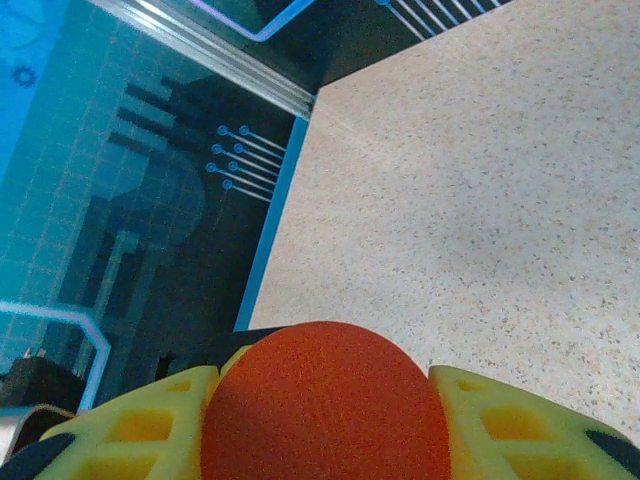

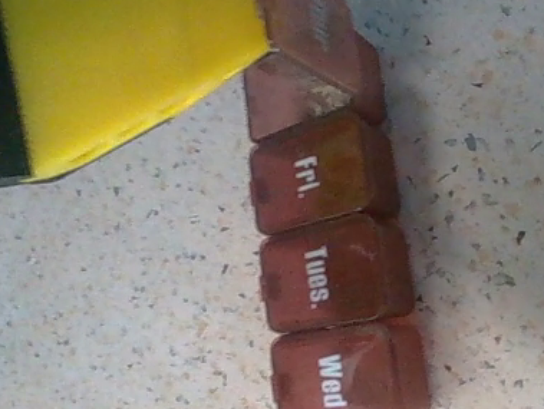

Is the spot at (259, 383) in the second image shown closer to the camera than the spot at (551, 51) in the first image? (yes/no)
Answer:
Yes
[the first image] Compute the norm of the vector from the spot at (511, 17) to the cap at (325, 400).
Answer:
49.4 centimeters
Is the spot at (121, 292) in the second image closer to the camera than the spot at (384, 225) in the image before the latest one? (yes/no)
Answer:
Yes
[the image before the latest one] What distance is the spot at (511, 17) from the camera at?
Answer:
42.6 centimeters
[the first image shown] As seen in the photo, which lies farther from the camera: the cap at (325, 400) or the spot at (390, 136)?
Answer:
The spot at (390, 136)
